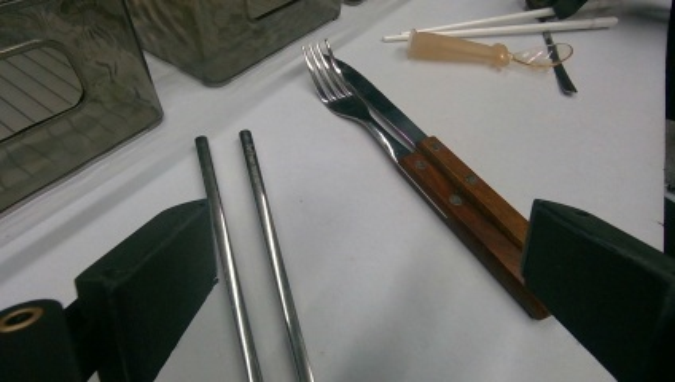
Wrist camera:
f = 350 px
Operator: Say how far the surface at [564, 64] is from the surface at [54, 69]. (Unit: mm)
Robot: 345
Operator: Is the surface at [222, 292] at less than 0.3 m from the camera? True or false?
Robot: True.
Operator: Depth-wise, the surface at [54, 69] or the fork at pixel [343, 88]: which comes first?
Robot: surface at [54, 69]
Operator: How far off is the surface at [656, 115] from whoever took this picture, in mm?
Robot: 253
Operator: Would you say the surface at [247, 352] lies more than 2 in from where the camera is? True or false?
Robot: True.
